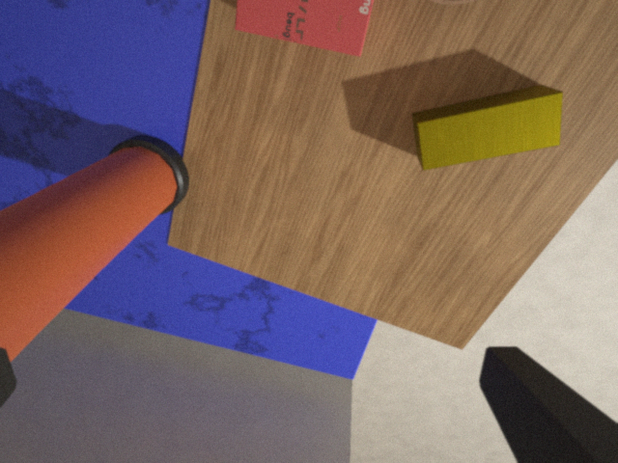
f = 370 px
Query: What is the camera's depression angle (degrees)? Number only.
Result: 60
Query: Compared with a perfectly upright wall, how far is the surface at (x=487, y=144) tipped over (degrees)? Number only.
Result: 90
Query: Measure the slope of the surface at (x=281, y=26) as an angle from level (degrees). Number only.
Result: 0
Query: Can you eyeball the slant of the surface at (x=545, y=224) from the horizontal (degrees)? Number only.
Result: 0
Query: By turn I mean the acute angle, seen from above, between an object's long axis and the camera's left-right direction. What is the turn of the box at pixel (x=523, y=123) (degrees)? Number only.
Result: 14
